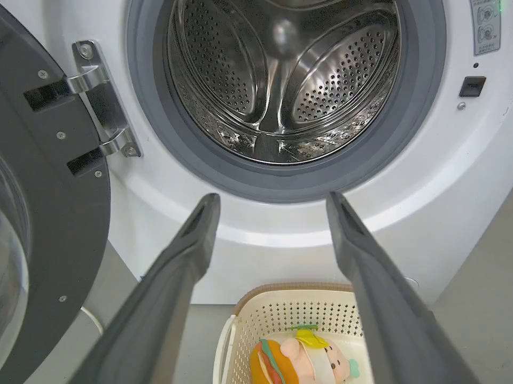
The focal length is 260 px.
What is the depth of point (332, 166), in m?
0.39
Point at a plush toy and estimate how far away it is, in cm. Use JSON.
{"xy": [304, 361], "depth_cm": 42.9}
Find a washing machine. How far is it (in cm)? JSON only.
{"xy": [128, 105], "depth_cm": 31.0}
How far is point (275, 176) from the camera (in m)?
0.42
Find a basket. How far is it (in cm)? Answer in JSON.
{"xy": [278, 307], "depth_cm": 48.6}
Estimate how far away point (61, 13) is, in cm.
24.6
